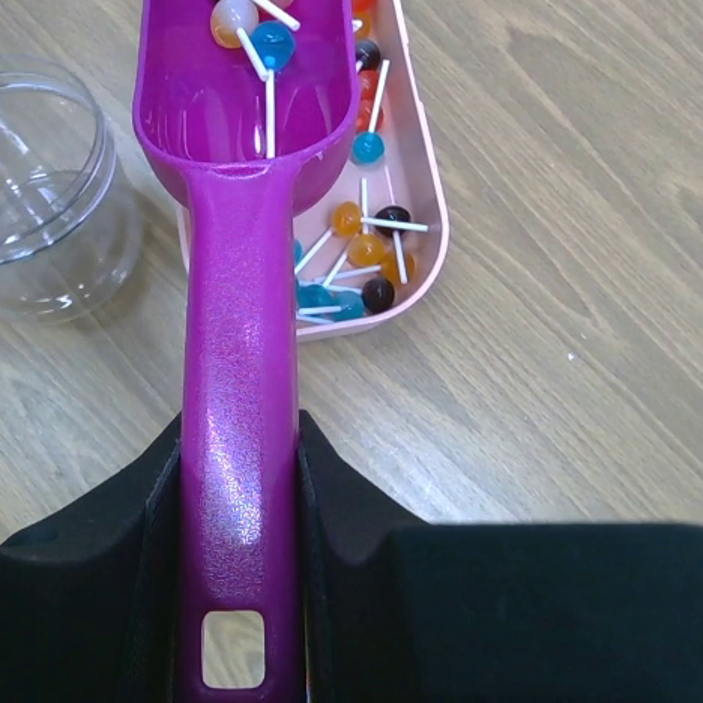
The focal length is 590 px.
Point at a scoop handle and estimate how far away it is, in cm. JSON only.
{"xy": [239, 416], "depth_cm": 11.0}
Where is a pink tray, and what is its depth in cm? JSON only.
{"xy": [406, 181], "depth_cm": 25.8}
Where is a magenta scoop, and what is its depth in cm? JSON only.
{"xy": [199, 95], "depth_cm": 18.1}
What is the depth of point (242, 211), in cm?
12.6
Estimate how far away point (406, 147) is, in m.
0.251
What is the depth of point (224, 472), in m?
0.107
